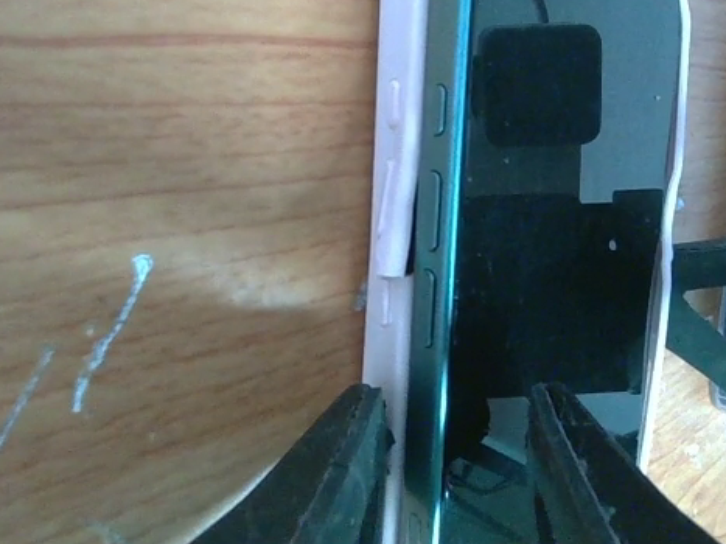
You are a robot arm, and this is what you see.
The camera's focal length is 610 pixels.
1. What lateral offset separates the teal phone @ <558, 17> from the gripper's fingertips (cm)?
Right 1.7 cm.
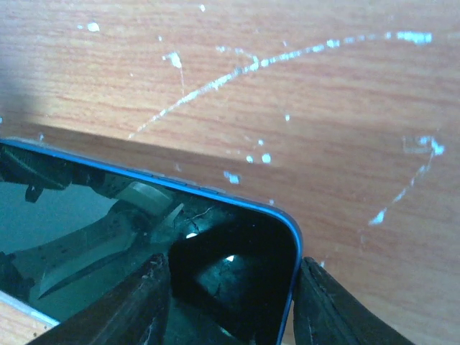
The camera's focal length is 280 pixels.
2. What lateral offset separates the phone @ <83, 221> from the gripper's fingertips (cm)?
Left 6.4 cm.
